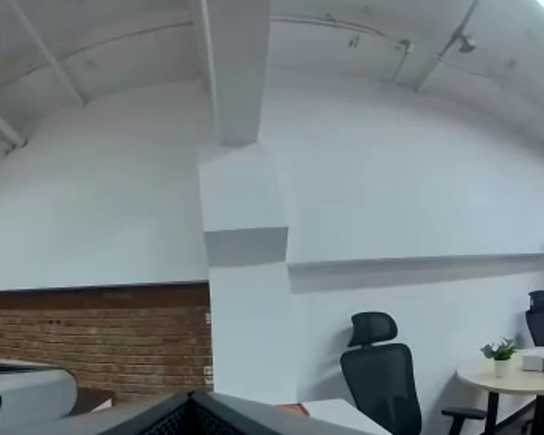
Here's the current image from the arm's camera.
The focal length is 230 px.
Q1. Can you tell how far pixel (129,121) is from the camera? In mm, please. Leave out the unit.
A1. 1589

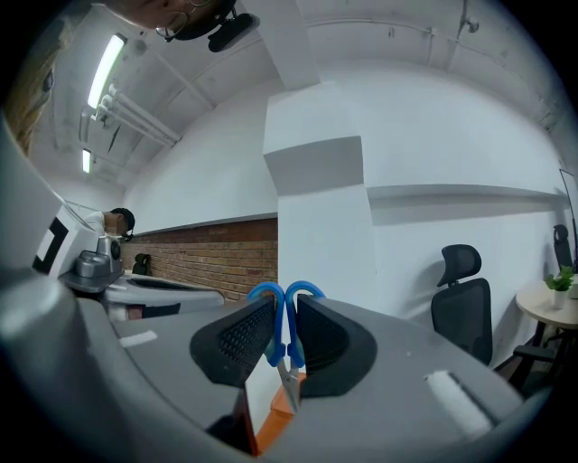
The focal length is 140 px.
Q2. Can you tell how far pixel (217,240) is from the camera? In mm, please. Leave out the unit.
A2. 1008

